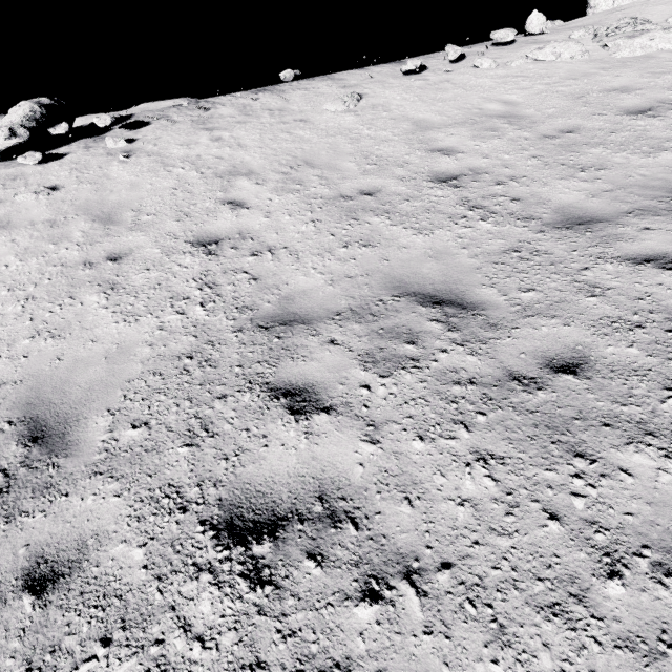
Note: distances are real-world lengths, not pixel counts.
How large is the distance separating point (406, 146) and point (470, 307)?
15.7 ft

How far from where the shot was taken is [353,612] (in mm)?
1844

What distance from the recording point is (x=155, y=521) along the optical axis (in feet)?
7.74

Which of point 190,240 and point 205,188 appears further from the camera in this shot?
point 205,188

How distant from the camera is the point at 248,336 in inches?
147

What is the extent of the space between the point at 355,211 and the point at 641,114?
584cm

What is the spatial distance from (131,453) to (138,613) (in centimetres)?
118

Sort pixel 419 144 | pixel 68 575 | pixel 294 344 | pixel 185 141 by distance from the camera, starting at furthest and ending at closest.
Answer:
pixel 185 141, pixel 419 144, pixel 294 344, pixel 68 575

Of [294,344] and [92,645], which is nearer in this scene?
[92,645]

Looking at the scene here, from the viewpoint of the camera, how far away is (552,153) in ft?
19.3

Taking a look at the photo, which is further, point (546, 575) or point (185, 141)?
point (185, 141)

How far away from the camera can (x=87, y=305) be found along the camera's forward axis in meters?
4.41

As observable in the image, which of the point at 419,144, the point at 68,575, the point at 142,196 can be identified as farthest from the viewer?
the point at 419,144

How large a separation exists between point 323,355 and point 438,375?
3.62ft

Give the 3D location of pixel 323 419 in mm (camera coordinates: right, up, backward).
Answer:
(-100, -690, -2779)

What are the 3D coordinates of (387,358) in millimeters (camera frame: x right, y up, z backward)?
(495, -215, -3199)

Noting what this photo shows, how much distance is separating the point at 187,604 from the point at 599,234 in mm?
5509

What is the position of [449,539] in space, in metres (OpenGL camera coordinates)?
(0.69, -1.23, -2.03)

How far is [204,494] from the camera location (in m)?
2.46

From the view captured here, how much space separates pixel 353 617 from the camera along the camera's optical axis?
1.83 metres

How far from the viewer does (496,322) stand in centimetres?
337

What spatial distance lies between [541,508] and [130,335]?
4.33m

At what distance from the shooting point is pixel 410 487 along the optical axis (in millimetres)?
2283
